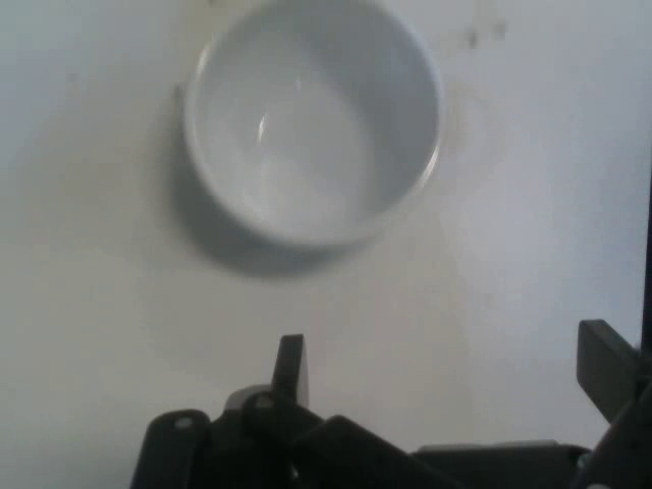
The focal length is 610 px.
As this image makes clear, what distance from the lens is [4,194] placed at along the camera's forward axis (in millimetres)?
395

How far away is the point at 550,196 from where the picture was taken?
403 millimetres

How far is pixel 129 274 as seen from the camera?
39.0 cm

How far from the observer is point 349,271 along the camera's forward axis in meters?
0.394

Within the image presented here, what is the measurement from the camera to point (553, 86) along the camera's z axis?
1.352 feet

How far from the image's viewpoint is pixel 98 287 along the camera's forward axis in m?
0.388

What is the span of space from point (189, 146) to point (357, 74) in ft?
0.372

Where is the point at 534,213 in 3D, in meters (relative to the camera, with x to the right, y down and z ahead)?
(0.134, -0.020, 0.401)

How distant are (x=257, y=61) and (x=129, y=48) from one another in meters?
0.100

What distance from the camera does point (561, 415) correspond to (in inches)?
15.13

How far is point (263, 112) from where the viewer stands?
0.404m

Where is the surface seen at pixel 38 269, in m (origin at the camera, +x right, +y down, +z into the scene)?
(-0.180, 0.016, 0.389)

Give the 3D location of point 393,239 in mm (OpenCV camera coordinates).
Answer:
(43, -2, 397)

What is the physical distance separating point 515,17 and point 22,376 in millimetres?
392

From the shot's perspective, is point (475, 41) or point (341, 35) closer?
point (341, 35)

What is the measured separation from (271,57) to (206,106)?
0.167 ft

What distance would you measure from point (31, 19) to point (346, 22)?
21.7 cm

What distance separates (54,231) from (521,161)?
0.994 ft

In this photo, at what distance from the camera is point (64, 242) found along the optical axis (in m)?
0.392
